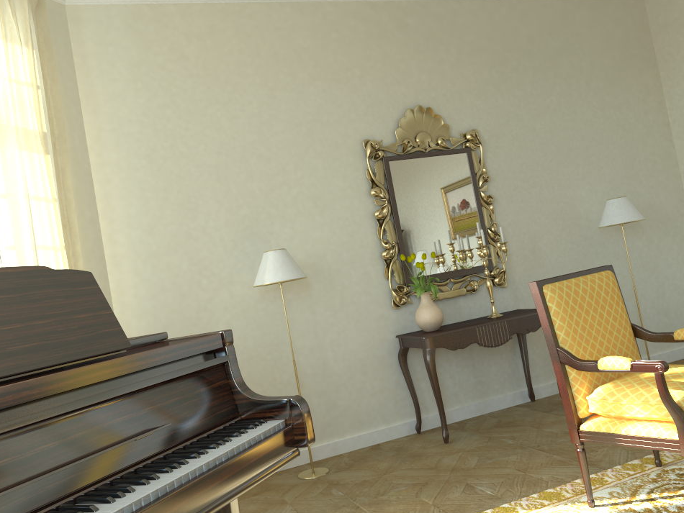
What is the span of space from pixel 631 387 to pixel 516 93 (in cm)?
345

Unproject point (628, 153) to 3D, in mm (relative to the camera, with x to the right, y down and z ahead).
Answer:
(2696, -968, 6008)

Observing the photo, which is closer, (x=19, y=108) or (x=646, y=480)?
(x=646, y=480)

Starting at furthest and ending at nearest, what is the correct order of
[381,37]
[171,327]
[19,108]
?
1. [381,37]
2. [171,327]
3. [19,108]

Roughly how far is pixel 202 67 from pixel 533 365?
360cm

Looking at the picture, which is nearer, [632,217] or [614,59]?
[632,217]

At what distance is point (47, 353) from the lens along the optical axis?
5.22ft

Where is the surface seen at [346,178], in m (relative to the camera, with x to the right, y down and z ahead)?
(0.04, -0.62, 5.01)

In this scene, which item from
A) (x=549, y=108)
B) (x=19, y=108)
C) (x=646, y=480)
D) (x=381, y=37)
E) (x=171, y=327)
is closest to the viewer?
(x=646, y=480)

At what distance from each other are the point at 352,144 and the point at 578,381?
8.91ft

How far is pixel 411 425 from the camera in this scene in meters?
4.96

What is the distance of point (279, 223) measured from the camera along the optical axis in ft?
15.7

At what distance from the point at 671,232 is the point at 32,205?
18.0ft

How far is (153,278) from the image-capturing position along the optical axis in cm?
444

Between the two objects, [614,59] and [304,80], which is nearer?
[304,80]

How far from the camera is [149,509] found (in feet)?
4.70

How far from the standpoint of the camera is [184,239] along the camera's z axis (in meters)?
4.54

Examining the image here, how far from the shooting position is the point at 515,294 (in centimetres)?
543

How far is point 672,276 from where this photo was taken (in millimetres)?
6037

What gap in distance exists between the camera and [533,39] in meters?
5.77

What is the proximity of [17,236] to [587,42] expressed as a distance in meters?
5.13

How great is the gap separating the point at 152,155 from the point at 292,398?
2.99m

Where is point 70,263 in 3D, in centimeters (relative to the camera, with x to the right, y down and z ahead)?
(-166, 4, 391)
